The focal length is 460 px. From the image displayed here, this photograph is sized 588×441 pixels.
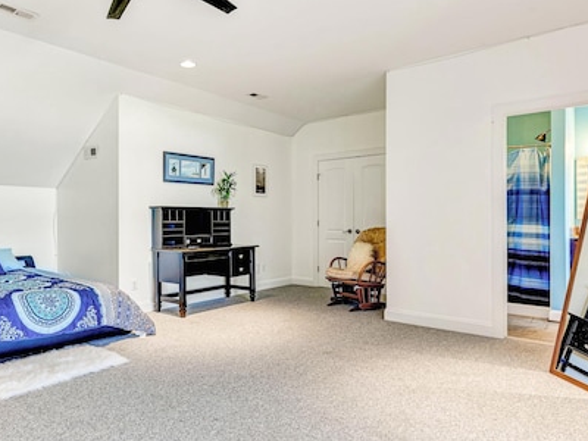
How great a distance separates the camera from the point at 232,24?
369 cm

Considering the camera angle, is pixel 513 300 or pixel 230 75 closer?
pixel 230 75

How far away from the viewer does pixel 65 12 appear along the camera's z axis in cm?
331

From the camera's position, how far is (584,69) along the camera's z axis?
419cm

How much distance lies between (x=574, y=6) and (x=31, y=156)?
5.34 m

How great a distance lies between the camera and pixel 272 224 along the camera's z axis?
730 cm

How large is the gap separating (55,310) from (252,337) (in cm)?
173

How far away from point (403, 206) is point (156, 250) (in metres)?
2.77

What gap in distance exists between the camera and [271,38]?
13.3 feet

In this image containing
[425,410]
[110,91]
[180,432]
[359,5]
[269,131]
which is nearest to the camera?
[180,432]

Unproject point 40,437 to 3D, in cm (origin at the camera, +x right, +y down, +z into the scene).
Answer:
(-127, 109, 219)

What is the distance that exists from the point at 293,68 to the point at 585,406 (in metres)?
3.68

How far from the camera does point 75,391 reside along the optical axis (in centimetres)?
278

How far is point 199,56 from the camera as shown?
440cm

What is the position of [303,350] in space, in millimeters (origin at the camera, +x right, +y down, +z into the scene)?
(60, 1077, 3914)

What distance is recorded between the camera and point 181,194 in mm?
5807

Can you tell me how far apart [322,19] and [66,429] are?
3332 mm

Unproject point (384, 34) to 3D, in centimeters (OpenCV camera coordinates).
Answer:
(75, -159, 410)

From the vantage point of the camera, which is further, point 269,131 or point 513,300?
point 269,131

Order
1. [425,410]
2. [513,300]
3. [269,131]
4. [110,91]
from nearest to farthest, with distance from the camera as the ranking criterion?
[425,410], [110,91], [513,300], [269,131]

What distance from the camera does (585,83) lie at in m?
4.18

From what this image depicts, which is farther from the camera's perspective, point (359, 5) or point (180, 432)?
point (359, 5)

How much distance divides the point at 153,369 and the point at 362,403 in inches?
57.6
